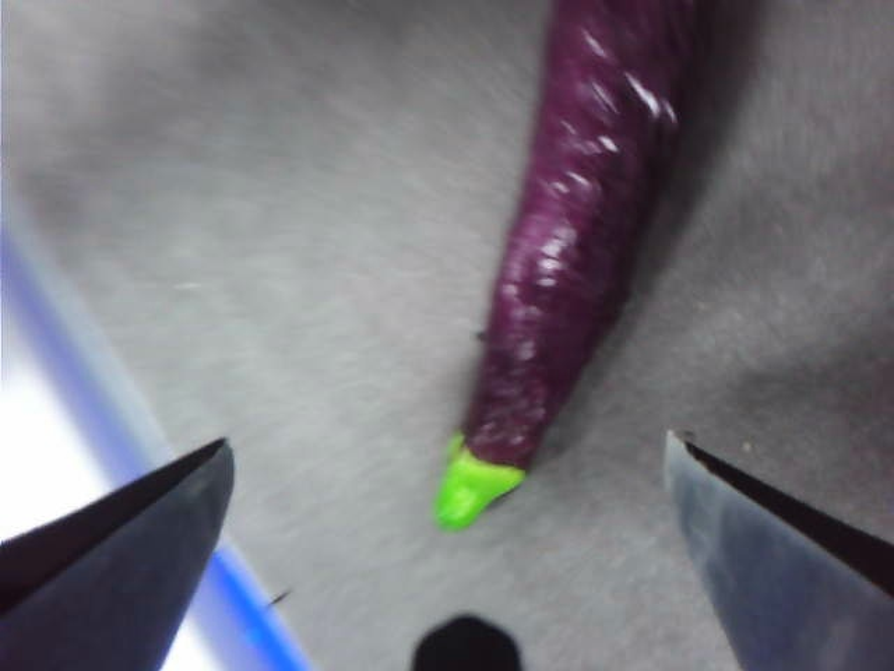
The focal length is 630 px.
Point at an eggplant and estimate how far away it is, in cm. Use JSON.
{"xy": [588, 211], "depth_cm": 15.1}
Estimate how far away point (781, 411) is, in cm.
17.2
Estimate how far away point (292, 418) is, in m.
0.209
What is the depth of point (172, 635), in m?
0.107
